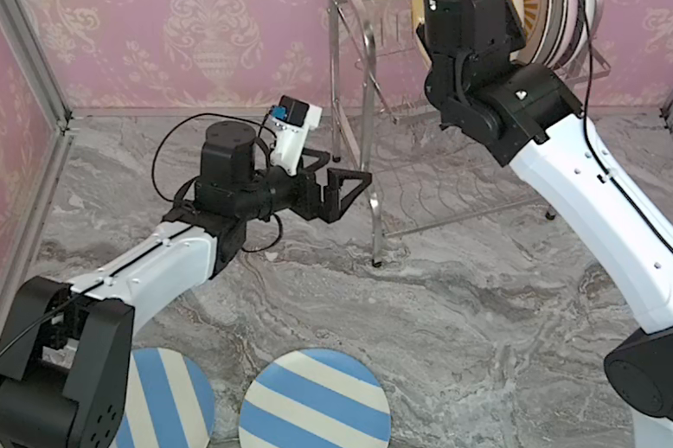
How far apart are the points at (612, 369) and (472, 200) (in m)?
0.559
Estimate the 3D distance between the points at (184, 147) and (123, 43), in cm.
21.4
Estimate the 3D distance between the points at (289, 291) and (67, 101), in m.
0.618
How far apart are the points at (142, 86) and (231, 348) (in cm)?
56.0
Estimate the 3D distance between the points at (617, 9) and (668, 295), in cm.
73.9
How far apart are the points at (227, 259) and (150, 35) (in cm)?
58.5
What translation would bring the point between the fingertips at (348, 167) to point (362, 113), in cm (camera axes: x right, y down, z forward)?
1.9, -7.2, -1.9
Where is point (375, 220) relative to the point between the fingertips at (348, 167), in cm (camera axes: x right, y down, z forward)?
4.2, 7.8, 6.5
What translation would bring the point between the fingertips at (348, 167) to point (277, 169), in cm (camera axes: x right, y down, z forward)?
-9.1, 0.3, -7.3
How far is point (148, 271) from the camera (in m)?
0.576
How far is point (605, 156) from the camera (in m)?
0.531
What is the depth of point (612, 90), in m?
1.246
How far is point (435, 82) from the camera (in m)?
0.601
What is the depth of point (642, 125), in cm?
121.6
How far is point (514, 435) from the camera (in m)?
0.854
